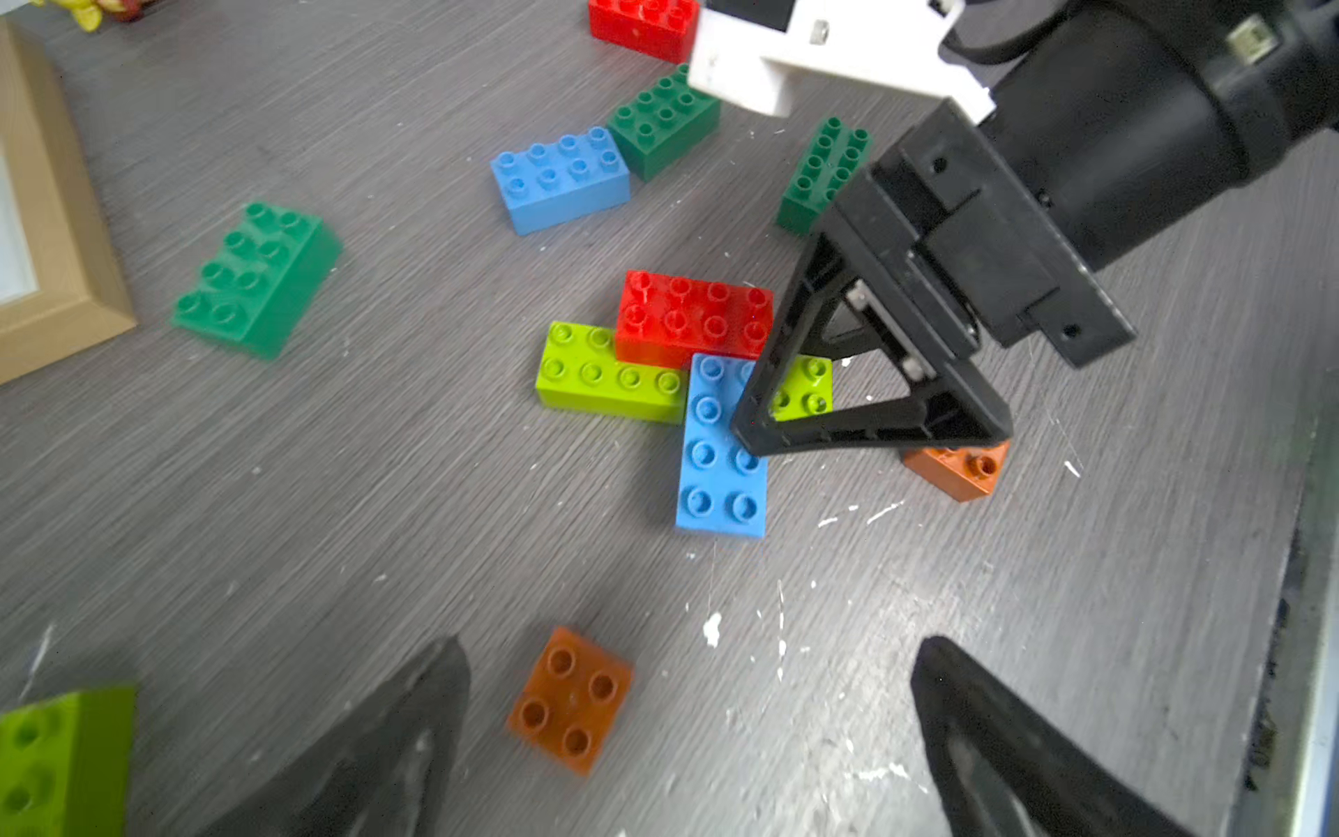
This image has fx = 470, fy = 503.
Considering only the image's vertical axis, the way the blue brick at (720, 449) lies from the orange-brown square brick at (572, 699) is up.
Vertical direction of the red brick at (692, 317) from the blue brick at (720, 449) in the frame: up
